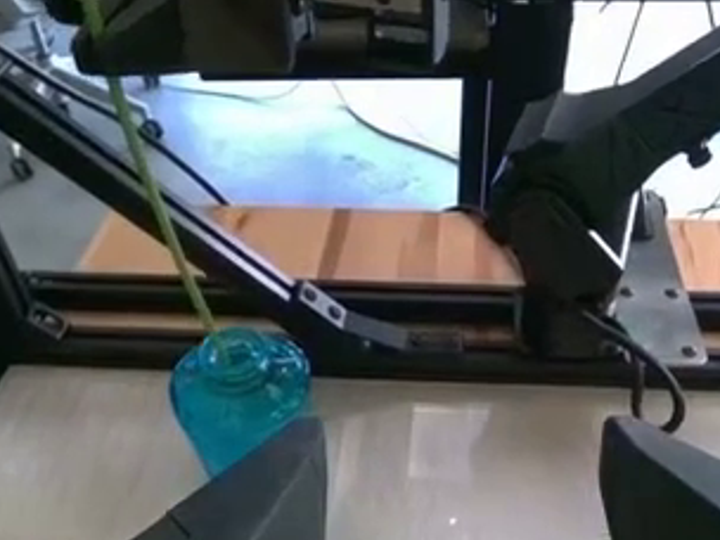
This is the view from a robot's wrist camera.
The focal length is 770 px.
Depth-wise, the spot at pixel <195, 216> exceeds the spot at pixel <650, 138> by 66mm.
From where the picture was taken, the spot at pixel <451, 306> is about 506mm away.
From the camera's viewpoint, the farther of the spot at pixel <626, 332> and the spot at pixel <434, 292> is the spot at pixel <434, 292>.
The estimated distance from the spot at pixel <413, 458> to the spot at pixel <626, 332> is 148mm.
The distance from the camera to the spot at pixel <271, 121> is 2398mm.
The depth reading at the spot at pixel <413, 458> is 433mm.
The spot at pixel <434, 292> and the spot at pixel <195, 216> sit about 172mm from each other.
